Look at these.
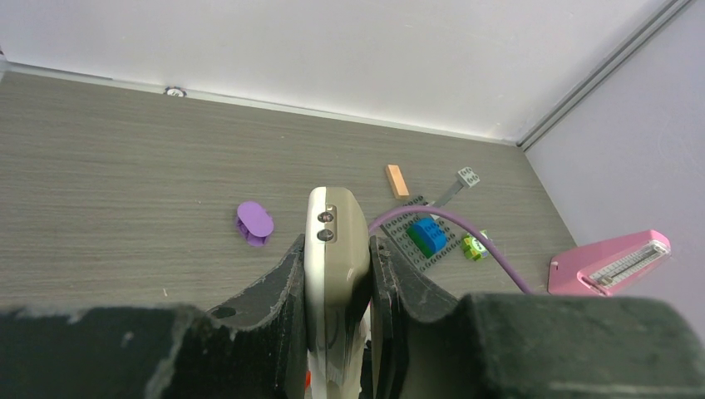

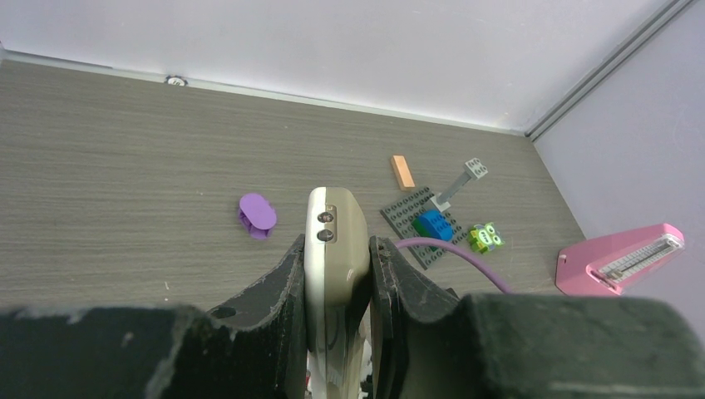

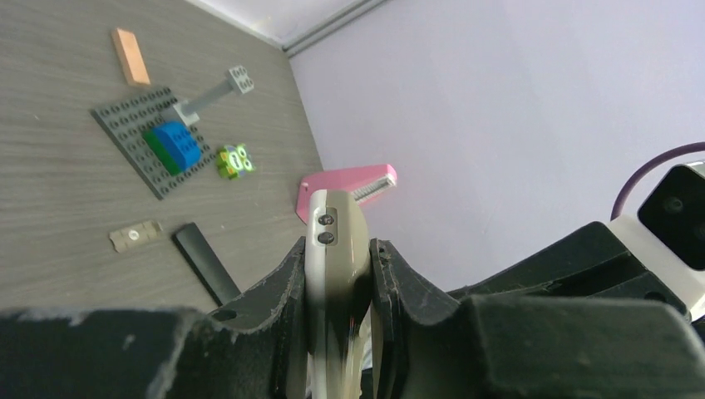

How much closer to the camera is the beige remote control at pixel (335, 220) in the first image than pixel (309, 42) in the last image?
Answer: 80.0 centimeters
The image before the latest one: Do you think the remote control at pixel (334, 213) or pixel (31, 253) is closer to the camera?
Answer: the remote control at pixel (334, 213)
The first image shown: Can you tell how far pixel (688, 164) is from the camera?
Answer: approximately 69.2 centimeters
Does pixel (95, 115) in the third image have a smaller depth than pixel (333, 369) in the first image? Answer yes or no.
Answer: no
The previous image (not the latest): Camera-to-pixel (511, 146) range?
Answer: approximately 91.6 centimeters
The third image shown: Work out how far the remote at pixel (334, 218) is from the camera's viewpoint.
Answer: approximately 12.0 centimeters
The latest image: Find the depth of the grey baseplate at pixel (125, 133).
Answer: approximately 43.6 centimeters
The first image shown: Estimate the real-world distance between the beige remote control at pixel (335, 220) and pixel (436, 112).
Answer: approximately 80.6 centimeters
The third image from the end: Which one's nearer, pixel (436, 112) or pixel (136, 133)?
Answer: pixel (136, 133)
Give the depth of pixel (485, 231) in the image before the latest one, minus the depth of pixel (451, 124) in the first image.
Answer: -23.0 centimeters
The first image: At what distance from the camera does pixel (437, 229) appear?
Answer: approximately 62.6 centimeters
